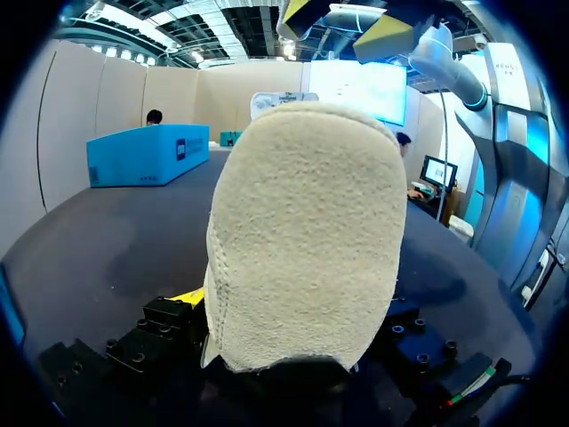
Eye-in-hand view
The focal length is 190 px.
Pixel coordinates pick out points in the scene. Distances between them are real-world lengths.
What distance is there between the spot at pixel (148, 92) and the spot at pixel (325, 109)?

278.9 centimetres

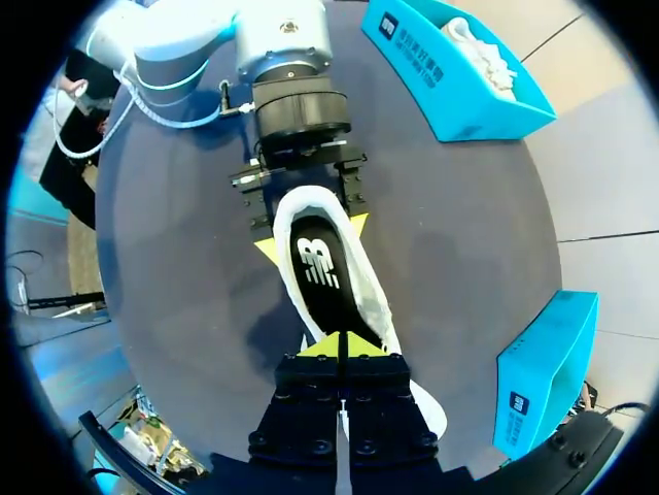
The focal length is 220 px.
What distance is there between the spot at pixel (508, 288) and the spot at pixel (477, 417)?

29.0 centimetres

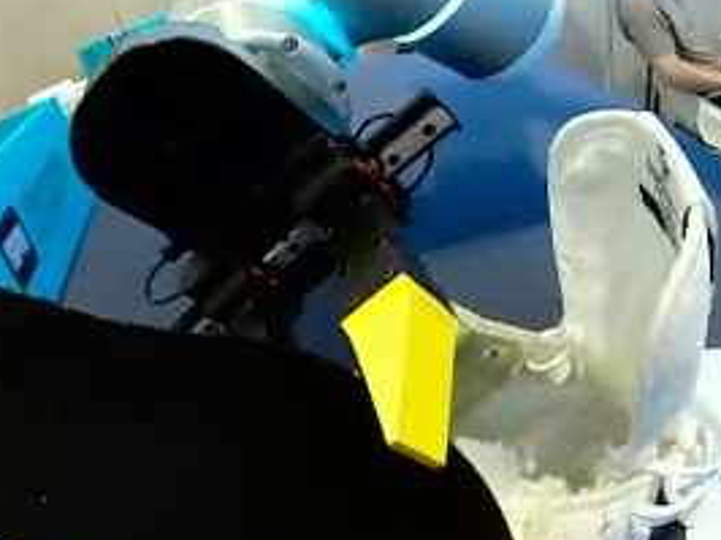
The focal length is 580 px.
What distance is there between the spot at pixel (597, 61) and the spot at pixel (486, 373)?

218.2 centimetres

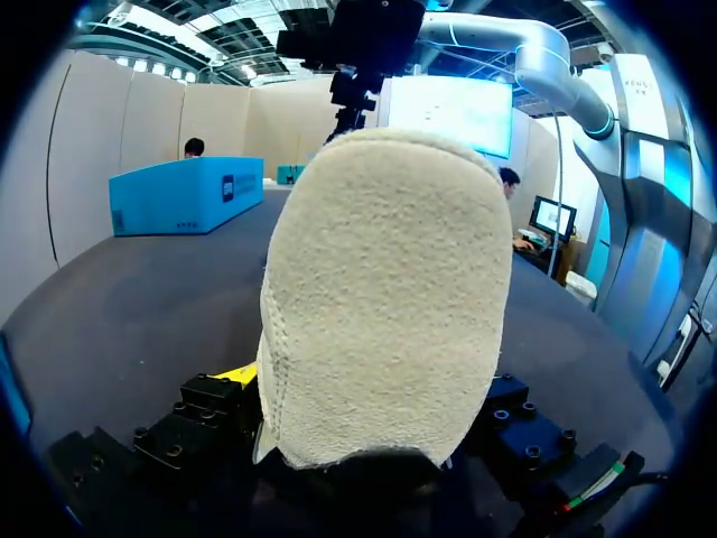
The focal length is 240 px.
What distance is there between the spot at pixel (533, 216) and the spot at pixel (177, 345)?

292.0 centimetres

